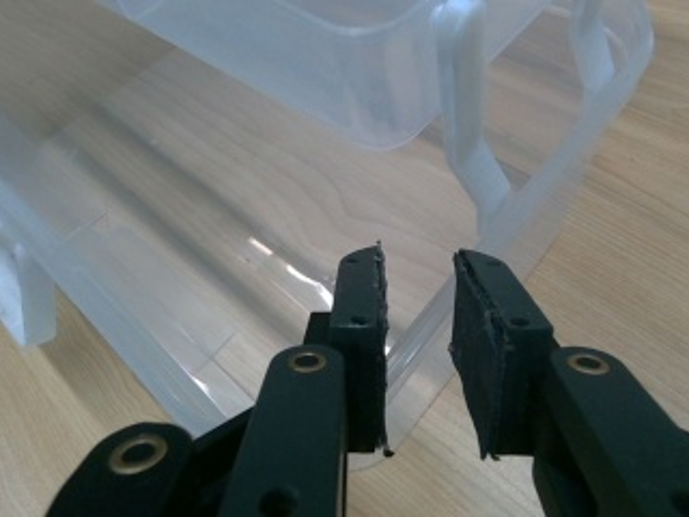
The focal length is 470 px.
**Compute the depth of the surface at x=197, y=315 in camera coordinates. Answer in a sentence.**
The camera depth at the surface at x=197, y=315 is 240 millimetres.

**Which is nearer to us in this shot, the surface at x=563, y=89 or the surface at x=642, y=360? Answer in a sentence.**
Comparing how far the surface at x=563, y=89 and the surface at x=642, y=360 are from the camera, the nearer is the surface at x=642, y=360.

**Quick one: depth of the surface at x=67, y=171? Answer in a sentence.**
The camera depth at the surface at x=67, y=171 is 313 millimetres.

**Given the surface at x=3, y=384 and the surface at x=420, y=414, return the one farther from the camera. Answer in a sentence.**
Between the surface at x=3, y=384 and the surface at x=420, y=414, the greater distance from the camera belongs to the surface at x=3, y=384.

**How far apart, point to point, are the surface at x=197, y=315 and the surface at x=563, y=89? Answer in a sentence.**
Between the surface at x=197, y=315 and the surface at x=563, y=89, the distance is 247 millimetres.

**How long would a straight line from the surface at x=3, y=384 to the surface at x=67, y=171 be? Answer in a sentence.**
The surface at x=67, y=171 lies at a distance from the surface at x=3, y=384 of about 138 millimetres.

